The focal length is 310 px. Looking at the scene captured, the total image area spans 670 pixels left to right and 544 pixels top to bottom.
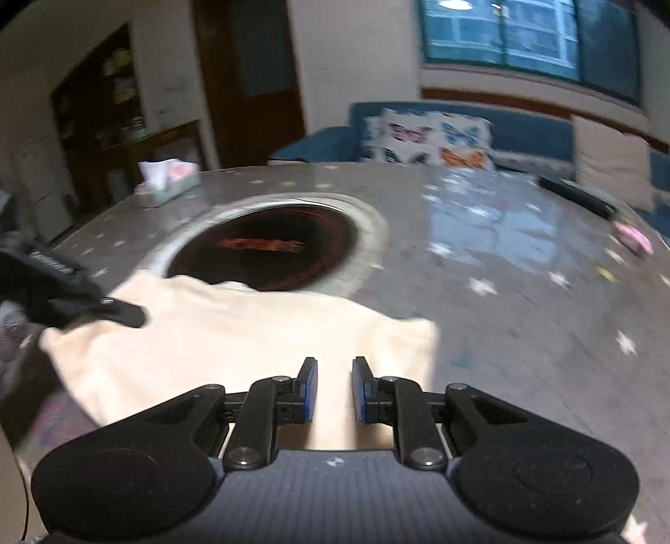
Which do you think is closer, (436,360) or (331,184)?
(436,360)

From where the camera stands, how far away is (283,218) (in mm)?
429

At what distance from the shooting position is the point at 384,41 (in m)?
1.494

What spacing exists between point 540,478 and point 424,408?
38mm

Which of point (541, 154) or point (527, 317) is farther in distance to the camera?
point (541, 154)

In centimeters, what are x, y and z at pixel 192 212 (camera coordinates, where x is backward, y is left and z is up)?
(-49.9, 25.8, 13.8)

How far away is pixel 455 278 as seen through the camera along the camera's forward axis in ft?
0.896

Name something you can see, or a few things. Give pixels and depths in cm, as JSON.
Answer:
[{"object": "tissue box", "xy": [172, 187], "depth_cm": 56.6}]

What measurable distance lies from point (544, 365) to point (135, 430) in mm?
233

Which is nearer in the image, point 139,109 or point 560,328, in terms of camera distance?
point 560,328

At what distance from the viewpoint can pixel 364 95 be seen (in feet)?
5.796

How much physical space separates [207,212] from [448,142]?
1326mm

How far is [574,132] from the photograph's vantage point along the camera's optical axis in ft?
4.073

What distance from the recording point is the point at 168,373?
0.564 feet

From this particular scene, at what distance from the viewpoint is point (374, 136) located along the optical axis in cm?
163.6

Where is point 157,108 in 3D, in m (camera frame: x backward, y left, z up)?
(-2.246, 1.737, 1.762)

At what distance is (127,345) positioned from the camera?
196 millimetres

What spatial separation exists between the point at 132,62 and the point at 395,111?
280.2 centimetres
